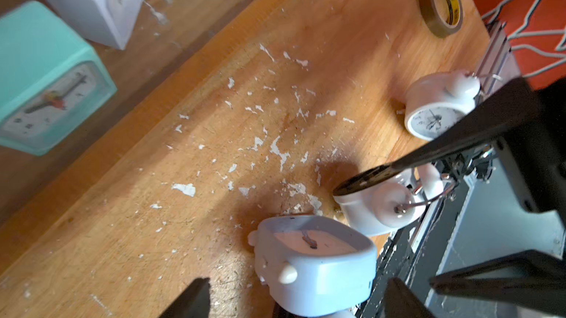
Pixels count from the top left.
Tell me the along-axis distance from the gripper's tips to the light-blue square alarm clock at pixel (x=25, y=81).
It's 5.0 cm.
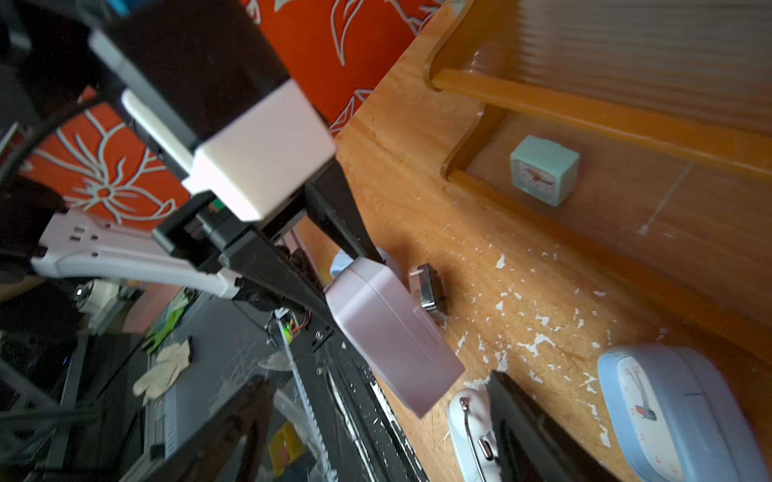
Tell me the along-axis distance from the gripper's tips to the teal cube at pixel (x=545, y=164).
It's 22.4 cm.
